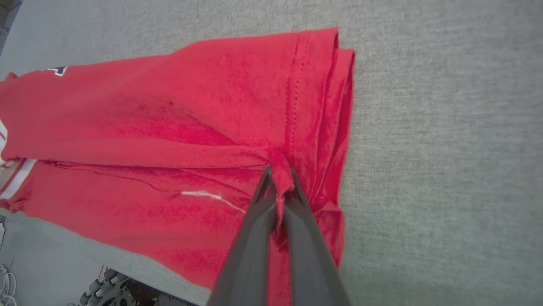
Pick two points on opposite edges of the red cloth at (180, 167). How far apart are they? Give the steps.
Physical span ≈ 14.0 cm
Edge pixels: (170, 54), (191, 282)
Span in the image = √((191 - 170)² + (282 - 54)²) = 229 px
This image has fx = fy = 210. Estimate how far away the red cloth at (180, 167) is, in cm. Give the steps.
Depth = focal length · physical span / span in the image = 210 · 14.0 / 229 = 12.8 cm
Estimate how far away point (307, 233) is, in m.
0.07
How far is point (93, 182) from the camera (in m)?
0.16
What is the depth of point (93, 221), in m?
0.16
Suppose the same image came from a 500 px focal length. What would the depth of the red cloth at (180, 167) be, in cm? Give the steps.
Depth = focal length · physical span / span in the image = 500 · 14.0 / 229 = 30.6 cm
